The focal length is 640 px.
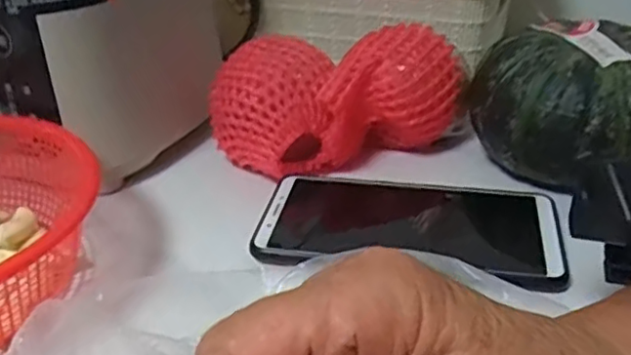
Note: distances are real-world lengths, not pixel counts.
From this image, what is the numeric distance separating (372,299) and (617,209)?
11.2 cm

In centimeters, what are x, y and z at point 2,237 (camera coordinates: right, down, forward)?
(-16.0, 3.1, 32.7)

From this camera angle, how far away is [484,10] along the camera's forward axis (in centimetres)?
42.8

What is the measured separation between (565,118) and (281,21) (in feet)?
0.773

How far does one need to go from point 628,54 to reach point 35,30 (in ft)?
1.026

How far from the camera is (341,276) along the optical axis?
157 mm

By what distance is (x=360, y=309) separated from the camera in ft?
0.493

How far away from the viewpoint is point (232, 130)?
38.2 centimetres

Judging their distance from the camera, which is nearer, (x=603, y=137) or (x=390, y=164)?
(x=603, y=137)

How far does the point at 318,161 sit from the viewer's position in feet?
1.265

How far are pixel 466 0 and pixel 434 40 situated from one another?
5.6 cm

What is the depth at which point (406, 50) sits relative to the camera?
1.253 feet

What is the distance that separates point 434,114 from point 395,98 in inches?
1.08

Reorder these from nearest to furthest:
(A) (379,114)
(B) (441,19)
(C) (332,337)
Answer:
1. (C) (332,337)
2. (A) (379,114)
3. (B) (441,19)

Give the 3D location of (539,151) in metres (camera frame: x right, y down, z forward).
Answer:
(0.122, -0.014, 0.347)

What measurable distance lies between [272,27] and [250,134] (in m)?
0.147

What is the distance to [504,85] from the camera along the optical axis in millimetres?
350

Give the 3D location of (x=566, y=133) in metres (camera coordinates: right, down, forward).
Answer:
(0.130, -0.023, 0.333)

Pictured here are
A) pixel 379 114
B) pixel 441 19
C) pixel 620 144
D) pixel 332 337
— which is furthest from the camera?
pixel 441 19

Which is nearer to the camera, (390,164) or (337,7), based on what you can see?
(390,164)

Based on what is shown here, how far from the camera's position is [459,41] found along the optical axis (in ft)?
1.471

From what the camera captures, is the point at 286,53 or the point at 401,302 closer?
the point at 401,302

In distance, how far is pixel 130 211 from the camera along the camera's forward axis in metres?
0.372
